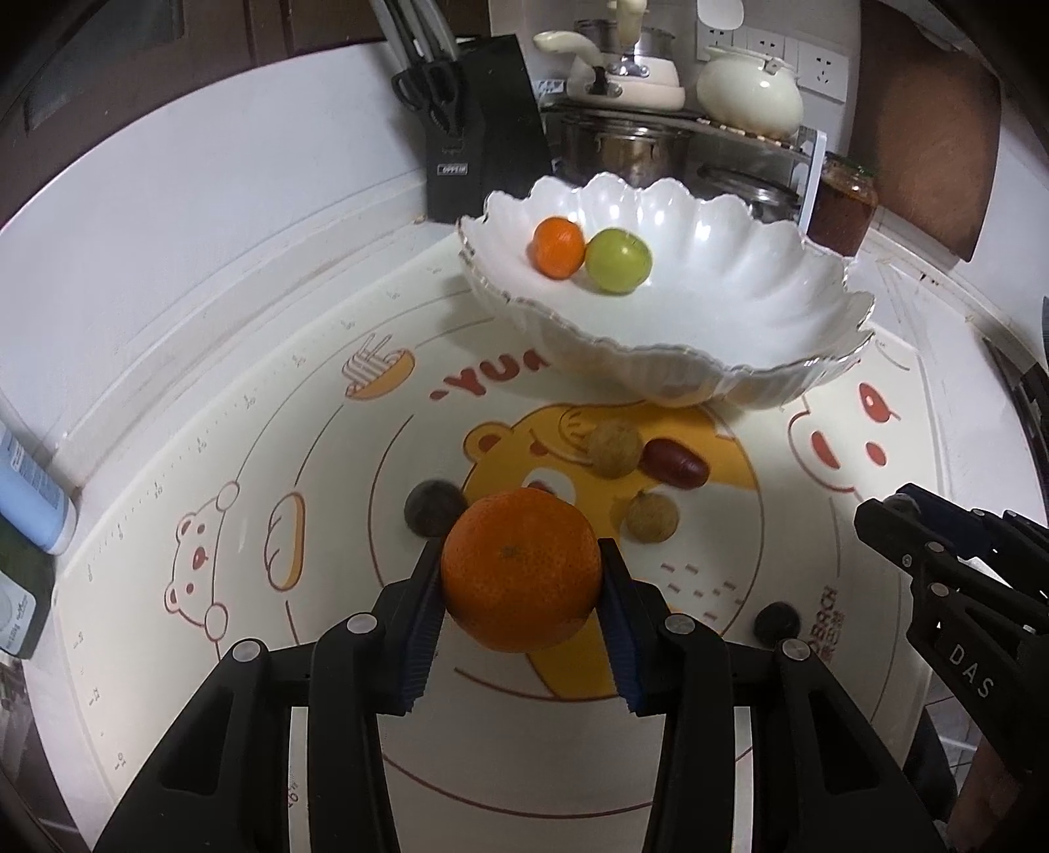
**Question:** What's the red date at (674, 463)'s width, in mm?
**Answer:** 20 mm

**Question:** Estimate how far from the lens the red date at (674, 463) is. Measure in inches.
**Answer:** 7.0 in

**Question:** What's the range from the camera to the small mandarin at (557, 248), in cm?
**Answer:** 26.7 cm

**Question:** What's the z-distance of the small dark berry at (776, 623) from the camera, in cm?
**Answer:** 12.8 cm

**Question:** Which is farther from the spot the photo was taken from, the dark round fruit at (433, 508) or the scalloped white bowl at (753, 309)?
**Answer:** the scalloped white bowl

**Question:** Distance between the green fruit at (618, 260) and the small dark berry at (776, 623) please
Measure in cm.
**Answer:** 23.6 cm

